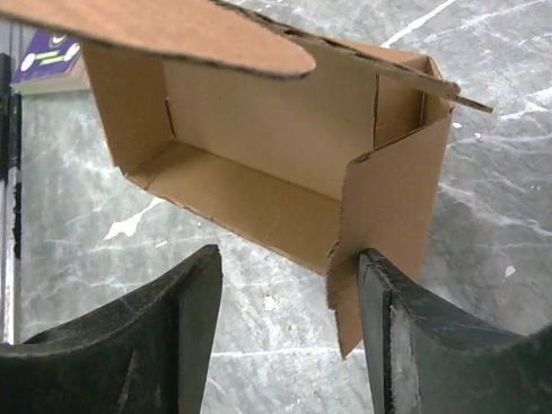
> Find an open tray. Give the pixel, then the depth in inches.
(264,147), 10.0 in
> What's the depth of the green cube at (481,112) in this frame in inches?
I can't see the green cube here.
